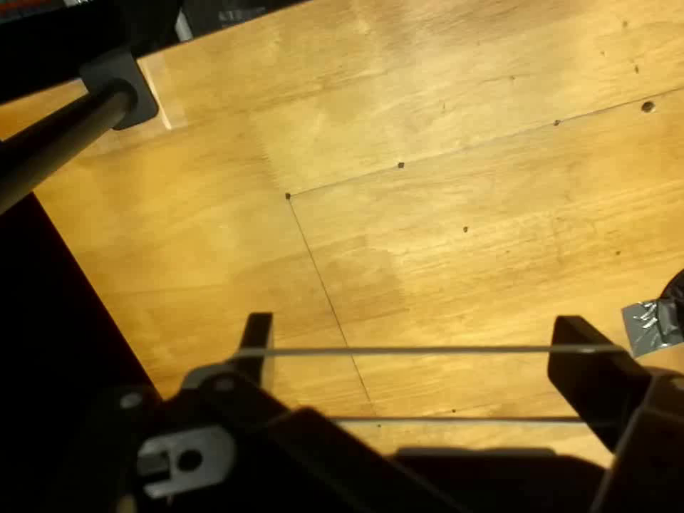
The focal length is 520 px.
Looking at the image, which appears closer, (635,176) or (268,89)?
(268,89)

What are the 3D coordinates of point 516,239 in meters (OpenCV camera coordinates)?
(0.160, -0.015, 0.489)

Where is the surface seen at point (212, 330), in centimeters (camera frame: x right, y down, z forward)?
(-13.9, 8.0, 55.4)

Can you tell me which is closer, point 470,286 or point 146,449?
point 146,449

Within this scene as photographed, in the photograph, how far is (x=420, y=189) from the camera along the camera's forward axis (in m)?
0.47

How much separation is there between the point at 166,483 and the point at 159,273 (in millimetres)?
435

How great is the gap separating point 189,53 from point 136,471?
1.276ft

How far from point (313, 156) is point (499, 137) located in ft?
0.51

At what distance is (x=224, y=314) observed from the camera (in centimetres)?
54.2

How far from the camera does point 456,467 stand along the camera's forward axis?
9.3cm

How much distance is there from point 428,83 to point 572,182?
0.15 m

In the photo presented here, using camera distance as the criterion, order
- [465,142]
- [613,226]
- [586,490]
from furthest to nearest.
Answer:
[613,226] > [465,142] > [586,490]

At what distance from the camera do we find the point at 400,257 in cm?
50.3

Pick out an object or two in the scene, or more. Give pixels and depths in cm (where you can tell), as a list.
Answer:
- black pole (64,145): 31.0 cm
- rubber band (413,351)

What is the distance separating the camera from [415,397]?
594mm

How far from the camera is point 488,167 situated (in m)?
0.46

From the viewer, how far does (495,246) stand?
493 millimetres

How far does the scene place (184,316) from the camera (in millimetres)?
545
